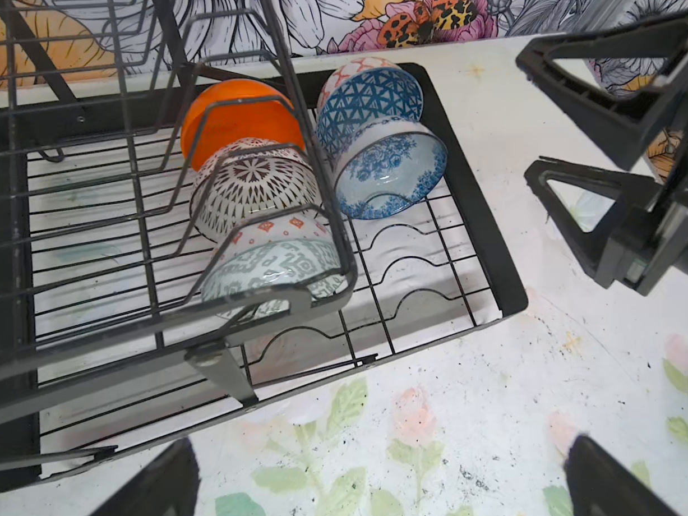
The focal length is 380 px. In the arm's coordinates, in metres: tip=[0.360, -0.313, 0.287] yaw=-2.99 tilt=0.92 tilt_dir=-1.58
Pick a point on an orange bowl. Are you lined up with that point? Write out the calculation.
Orange bowl: pixel (265, 120)
Where the gripper would land, going straight down: (319, 447)
Error right in the picture ≈ -0.069 m
Error up in the picture ≈ 0.248 m
Picture right, in the arm's axes = (cos(yaw), sin(yaw)) = (cos(-2.99), sin(-2.99)) = (-0.989, -0.151)
Picture up, in the arm's axes = (-sin(yaw), cos(yaw)) = (0.151, -0.989)
Move = error right * picture right + error up * picture up = -0.069 * (-0.989, -0.151) + 0.248 * (0.151, -0.989) = (0.106, -0.235) m
Goal = tip + move = (0.360, -0.313) + (0.106, -0.235) = (0.466, -0.548) m
Length of the move = sqrt(0.106^2 + (-0.235)^2) = 0.258 m
Lined up (within 0.02 m)? 0.258 >= 0.02, so no
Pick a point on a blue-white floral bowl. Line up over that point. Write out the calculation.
Blue-white floral bowl: pixel (392, 162)
Where the gripper would land, going straight down: (319, 447)
Error right in the picture ≈ 0.060 m
Error up in the picture ≈ 0.261 m
Picture right, in the arm's axes = (cos(yaw), sin(yaw)) = (cos(-2.99), sin(-2.99)) = (-0.989, -0.151)
Picture up, in the arm's axes = (-sin(yaw), cos(yaw)) = (0.151, -0.989)
Move = error right * picture right + error up * picture up = 0.060 * (-0.989, -0.151) + 0.261 * (0.151, -0.989) = (-0.020, -0.267) m
Goal = tip + move = (0.360, -0.313) + (-0.020, -0.267) = (0.340, -0.580) m
Length of the move = sqrt((-0.020)^2 + (-0.267)^2) = 0.268 m
Lined up already (within 0.02 m)? 0.268 >= 0.02, so no
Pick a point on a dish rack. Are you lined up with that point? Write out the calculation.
Dish rack: pixel (97, 190)
Where the gripper would land, going straight down: (319, 447)
Error right in the picture ≈ -0.232 m
Error up in the picture ≈ 0.218 m
Picture right, in the arm's axes = (cos(yaw), sin(yaw)) = (cos(-2.99), sin(-2.99)) = (-0.989, -0.151)
Picture up, in the arm's axes = (-sin(yaw), cos(yaw)) = (0.151, -0.989)
Move = error right * picture right + error up * picture up = -0.232 * (-0.989, -0.151) + 0.218 * (0.151, -0.989) = (0.262, -0.181) m
Goal = tip + move = (0.360, -0.313) + (0.262, -0.181) = (0.622, -0.494) m
Length of the move = sqrt(0.262^2 + (-0.181)^2) = 0.318 m
Lined up (within 0.02 m)? 0.318 >= 0.02, so no
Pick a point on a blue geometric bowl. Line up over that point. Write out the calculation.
Blue geometric bowl: pixel (381, 92)
Where the gripper would land, going straight down: (319, 447)
Error right in the picture ≈ 0.034 m
Error up in the picture ≈ 0.284 m
Picture right, in the arm's axes = (cos(yaw), sin(yaw)) = (cos(-2.99), sin(-2.99)) = (-0.989, -0.151)
Picture up, in the arm's axes = (-sin(yaw), cos(yaw)) = (0.151, -0.989)
Move = error right * picture right + error up * picture up = 0.034 * (-0.989, -0.151) + 0.284 * (0.151, -0.989) = (0.009, -0.286) m
Goal = tip + move = (0.360, -0.313) + (0.009, -0.286) = (0.369, -0.599) m
Length of the move = sqrt(0.009^2 + (-0.286)^2) = 0.286 m
Lined up already (within 0.02 m)? 0.286 >= 0.02, so no
